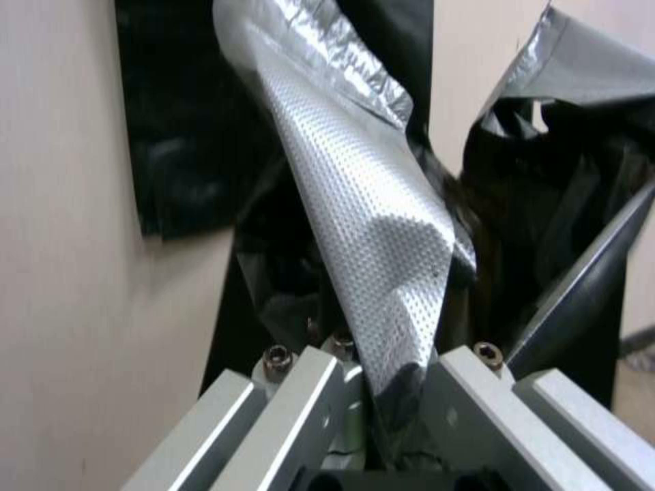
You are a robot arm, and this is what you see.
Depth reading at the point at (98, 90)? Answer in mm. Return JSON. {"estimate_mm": 308}
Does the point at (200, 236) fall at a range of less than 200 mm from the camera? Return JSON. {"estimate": false}
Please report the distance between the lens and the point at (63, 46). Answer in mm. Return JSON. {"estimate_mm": 290}
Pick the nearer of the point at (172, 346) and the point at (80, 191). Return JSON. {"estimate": "point at (80, 191)"}
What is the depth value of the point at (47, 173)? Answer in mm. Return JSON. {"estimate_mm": 308}
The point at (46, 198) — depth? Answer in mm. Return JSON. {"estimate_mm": 312}
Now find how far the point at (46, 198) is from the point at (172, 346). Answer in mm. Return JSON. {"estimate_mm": 171}
